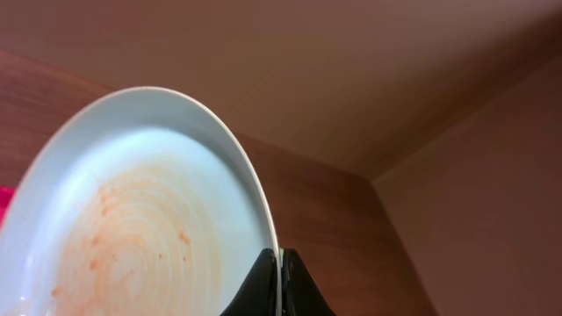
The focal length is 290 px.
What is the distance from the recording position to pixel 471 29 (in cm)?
55.1

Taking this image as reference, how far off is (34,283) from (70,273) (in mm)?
18

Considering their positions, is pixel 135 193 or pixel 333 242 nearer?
pixel 135 193

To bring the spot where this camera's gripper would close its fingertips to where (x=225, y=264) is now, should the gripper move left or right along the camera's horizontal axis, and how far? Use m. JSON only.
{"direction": "left", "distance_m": 0.023}

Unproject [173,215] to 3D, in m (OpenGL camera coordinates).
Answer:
(-0.051, -0.028, -0.138)

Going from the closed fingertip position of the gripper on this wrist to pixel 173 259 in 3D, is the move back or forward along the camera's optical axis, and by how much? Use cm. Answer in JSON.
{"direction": "forward", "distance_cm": 4.0}

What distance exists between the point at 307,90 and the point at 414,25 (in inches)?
8.90

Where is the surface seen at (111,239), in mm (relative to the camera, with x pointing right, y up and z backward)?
(-85, -42, -144)

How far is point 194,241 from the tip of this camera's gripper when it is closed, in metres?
0.054

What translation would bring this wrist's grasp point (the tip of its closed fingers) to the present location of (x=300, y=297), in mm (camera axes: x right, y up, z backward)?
(5, 4, 33)

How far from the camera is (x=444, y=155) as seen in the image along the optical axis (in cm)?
77.8

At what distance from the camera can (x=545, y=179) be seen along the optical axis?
0.620 meters

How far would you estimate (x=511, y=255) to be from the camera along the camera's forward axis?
62.8 cm

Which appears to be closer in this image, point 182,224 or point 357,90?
point 182,224

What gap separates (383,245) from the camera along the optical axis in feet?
2.413

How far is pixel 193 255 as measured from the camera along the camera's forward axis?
13.2 cm

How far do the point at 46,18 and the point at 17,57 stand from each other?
8.0 cm

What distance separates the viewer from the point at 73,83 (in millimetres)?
436

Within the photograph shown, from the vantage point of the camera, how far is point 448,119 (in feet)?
2.529

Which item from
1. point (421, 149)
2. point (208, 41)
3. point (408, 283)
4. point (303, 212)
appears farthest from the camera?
point (421, 149)

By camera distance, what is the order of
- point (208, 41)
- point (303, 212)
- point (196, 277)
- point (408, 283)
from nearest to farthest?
point (196, 277) → point (208, 41) → point (303, 212) → point (408, 283)

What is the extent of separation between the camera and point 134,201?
0.144 m

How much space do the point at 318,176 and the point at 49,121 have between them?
1.826 ft

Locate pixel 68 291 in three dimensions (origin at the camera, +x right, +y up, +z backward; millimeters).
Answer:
(-104, -67, -141)

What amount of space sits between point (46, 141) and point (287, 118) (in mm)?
423

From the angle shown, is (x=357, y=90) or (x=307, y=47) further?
(x=357, y=90)

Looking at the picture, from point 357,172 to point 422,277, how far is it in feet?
1.083
